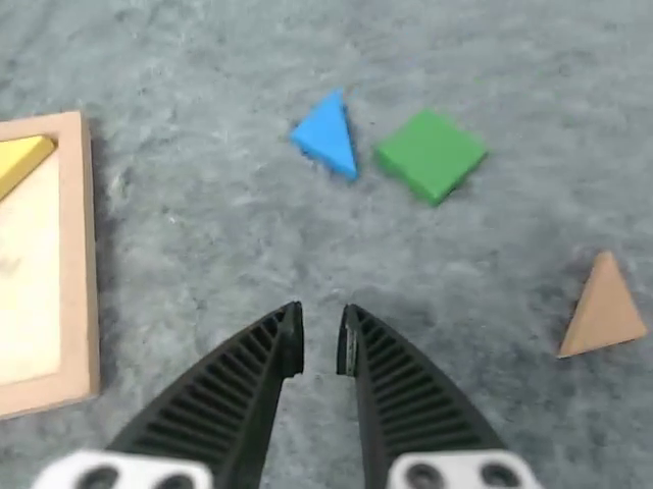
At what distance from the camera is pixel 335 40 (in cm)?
23.4

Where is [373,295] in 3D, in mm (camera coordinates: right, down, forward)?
(15, 20, 182)

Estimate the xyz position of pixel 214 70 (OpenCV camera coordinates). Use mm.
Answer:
(-59, -84, 223)

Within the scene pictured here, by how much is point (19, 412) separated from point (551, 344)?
0.624 feet

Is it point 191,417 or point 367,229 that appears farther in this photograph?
point 367,229

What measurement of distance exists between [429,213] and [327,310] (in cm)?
6.1

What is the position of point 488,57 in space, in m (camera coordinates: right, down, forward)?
(0.077, -0.095, 0.233)

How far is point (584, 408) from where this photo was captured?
16.8 cm

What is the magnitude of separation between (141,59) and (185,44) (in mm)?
22

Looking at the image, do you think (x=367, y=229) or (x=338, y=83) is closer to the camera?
(x=367, y=229)

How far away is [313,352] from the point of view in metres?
0.172

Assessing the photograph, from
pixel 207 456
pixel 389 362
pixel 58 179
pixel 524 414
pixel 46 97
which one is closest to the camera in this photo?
pixel 207 456

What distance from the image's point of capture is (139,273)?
18.2 cm

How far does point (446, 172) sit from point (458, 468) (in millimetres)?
139

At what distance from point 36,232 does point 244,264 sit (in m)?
0.083

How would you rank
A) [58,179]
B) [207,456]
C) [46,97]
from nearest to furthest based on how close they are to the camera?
[207,456] → [58,179] → [46,97]

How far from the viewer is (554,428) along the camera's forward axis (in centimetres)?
16.5

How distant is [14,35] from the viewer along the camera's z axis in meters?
0.229

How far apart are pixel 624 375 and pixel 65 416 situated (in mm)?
203

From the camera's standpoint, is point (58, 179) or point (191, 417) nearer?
point (191, 417)

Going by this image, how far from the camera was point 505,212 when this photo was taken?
0.197 meters

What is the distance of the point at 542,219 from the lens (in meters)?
0.196

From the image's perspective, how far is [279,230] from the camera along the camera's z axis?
19.1cm
